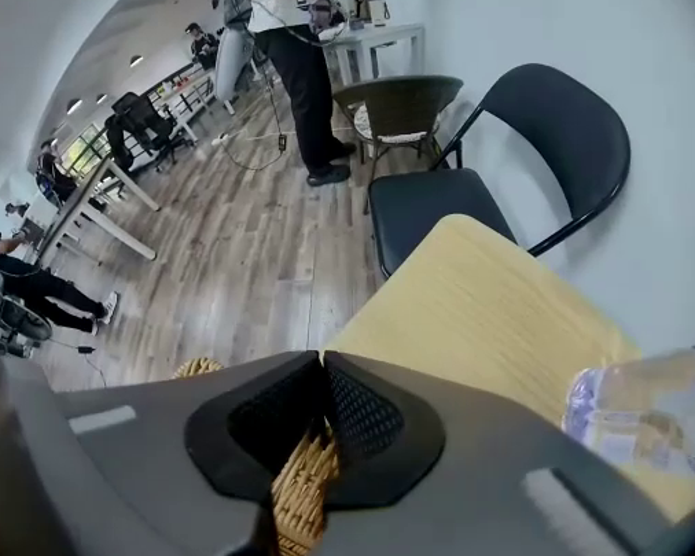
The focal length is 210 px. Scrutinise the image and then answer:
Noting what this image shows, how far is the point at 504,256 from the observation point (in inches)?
5.85

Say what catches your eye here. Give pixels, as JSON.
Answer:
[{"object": "lid", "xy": [297, 500]}]

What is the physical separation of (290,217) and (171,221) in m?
1.188

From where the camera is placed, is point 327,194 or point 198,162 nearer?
point 327,194

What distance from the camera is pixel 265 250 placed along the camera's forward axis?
3.585 feet

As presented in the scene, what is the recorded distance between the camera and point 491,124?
56.0 centimetres

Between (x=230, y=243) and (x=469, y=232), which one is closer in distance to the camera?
(x=469, y=232)

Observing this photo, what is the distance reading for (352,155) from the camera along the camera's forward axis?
1.303 m

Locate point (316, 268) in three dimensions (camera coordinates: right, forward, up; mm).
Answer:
(-151, 1008, 46)

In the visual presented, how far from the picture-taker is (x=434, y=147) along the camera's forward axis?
117.5 cm

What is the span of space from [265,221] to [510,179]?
4.021 feet

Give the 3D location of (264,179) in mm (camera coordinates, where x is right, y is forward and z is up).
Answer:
(-611, 1344, 729)

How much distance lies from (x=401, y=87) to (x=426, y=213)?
402 millimetres

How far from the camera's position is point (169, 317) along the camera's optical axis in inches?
39.58

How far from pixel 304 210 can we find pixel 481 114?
1.004 metres

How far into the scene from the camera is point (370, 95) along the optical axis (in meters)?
0.509

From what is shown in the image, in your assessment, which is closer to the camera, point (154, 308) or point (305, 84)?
point (305, 84)

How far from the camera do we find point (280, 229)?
1136 millimetres
